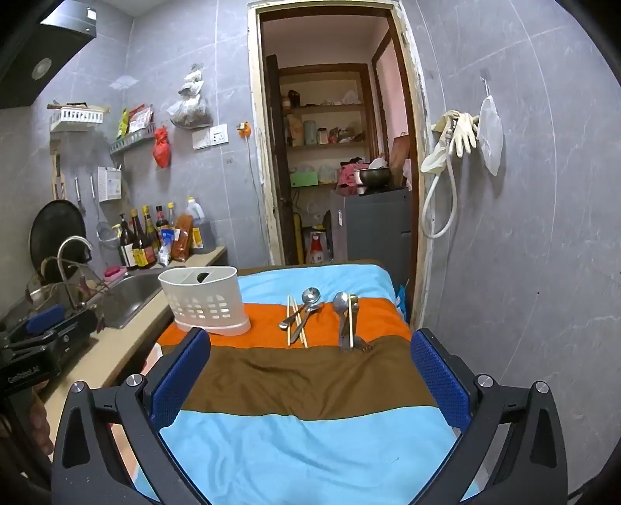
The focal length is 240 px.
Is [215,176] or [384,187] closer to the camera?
[215,176]

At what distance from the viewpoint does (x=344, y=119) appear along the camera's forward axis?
202.5cm

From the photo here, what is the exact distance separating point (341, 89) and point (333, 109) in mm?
255

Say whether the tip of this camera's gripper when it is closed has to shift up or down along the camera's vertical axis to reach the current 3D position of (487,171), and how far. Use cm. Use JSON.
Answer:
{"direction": "up", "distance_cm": 35.2}

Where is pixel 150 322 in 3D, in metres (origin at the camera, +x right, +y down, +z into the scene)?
(-0.402, 0.160, 0.497)

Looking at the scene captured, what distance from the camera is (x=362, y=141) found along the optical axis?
205.2 cm

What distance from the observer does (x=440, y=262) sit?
1053mm

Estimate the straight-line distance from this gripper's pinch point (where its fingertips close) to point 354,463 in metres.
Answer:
0.209

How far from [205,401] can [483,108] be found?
103.7 centimetres

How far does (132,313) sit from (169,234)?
1.577 feet

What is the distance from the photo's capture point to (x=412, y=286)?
4.054ft

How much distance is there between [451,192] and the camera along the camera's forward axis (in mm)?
916

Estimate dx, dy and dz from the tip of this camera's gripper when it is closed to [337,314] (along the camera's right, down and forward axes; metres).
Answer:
(0.062, 0.081, 0.371)

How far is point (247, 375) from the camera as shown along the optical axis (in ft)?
1.127

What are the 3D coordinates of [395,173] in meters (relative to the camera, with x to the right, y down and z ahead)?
(0.594, -0.588, 1.471)

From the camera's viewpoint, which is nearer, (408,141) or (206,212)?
(206,212)

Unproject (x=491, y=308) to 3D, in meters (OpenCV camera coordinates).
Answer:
(0.686, 0.181, 0.686)

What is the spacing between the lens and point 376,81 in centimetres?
165.0

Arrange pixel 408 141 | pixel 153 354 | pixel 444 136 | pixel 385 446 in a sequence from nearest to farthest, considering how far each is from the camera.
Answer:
pixel 385 446
pixel 153 354
pixel 444 136
pixel 408 141

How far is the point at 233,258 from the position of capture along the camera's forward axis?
42.83 inches

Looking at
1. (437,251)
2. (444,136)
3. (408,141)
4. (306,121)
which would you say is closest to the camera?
(444,136)

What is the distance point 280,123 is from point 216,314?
1.626m

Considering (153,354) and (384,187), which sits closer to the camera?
(153,354)

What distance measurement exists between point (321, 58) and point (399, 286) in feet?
7.054

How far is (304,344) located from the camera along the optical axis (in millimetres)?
408

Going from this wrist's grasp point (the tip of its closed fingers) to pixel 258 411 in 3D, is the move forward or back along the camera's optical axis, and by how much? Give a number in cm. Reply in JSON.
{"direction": "forward", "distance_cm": 14.3}

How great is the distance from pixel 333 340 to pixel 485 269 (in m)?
0.708
